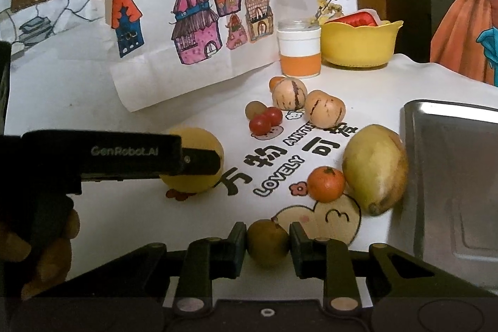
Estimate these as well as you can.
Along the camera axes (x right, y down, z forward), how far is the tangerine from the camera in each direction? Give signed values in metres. (0.043, 0.013, 0.190)
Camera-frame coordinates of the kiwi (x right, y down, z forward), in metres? (-0.016, -0.071, 0.325)
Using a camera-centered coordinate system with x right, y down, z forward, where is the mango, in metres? (0.072, 0.001, 0.165)
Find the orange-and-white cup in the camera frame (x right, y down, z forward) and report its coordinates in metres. (0.056, -0.204, 0.443)
